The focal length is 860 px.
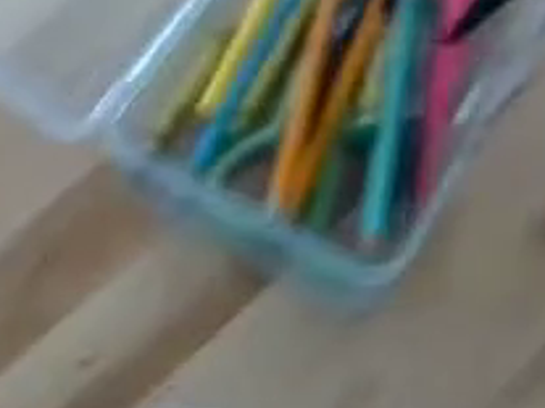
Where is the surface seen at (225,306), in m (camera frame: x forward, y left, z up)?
(0.353, 0.020, -0.042)

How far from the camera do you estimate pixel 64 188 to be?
36.8 cm

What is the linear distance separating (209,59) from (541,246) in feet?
0.547

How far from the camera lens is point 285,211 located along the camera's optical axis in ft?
1.212

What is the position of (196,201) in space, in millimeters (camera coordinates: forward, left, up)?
(372, 34, 1)

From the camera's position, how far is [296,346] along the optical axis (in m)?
0.350

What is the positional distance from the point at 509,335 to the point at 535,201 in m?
0.066

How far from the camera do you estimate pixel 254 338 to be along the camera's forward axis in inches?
13.74

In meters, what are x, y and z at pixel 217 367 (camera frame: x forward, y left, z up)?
(0.340, 0.022, -0.065)

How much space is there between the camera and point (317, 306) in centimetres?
36.0

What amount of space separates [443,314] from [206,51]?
15.9 centimetres

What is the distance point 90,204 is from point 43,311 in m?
0.054

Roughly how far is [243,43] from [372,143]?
0.242ft

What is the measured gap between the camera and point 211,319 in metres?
0.350

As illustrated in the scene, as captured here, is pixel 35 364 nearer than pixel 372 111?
Yes

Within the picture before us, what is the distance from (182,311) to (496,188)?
152mm

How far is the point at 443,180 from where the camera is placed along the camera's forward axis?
39.9 cm

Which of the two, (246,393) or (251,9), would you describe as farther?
(251,9)

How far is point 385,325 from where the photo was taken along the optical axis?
0.362 metres

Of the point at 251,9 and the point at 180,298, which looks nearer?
the point at 180,298

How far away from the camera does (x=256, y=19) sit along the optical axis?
0.408 meters
